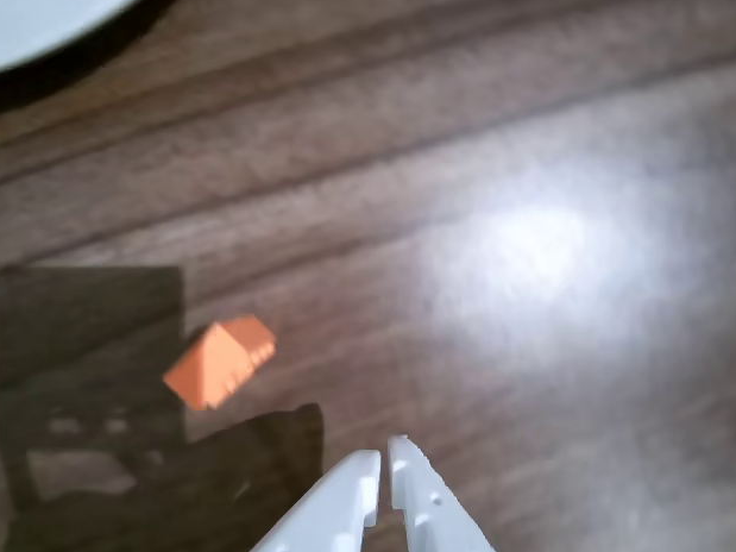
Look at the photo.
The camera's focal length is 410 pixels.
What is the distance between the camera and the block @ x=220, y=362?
8.4 centimetres.
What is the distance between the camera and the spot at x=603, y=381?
12.8 centimetres.
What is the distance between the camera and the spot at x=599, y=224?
13.4 centimetres.
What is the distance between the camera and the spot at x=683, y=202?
13.7 centimetres.
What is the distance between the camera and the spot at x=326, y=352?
12.2 centimetres.
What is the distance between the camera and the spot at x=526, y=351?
12.7 centimetres.
